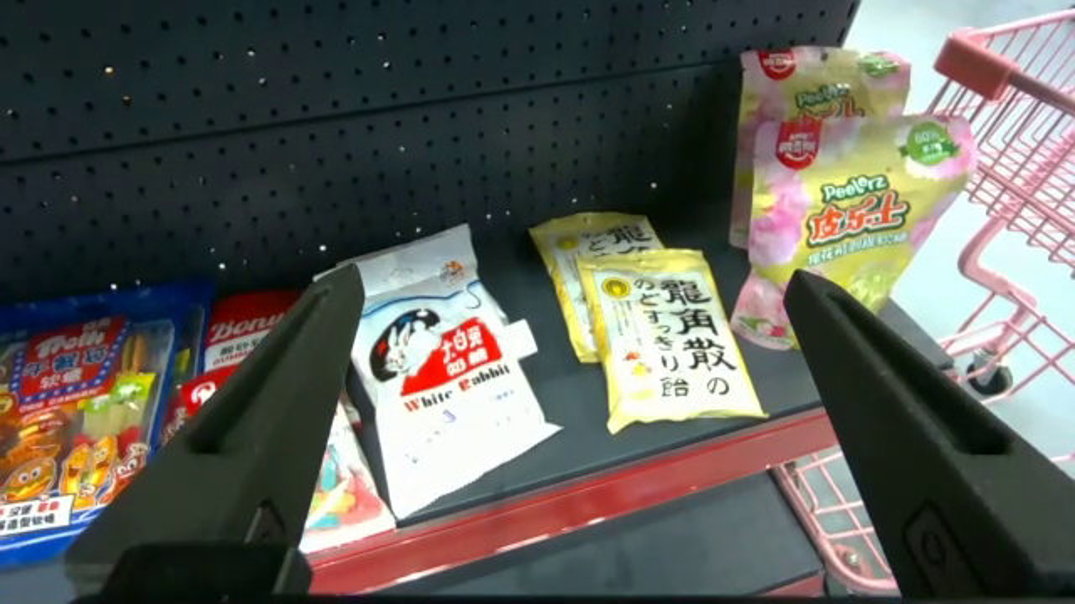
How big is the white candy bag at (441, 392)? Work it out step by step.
Actual size: about 20.8 cm
Endpoints: (378, 254), (479, 476)
Size in pixels = sqrt((479 - 378)^2 + (476 - 254)^2) = 244 px
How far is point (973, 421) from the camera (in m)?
0.085
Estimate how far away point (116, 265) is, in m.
0.489
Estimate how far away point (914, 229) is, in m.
0.439
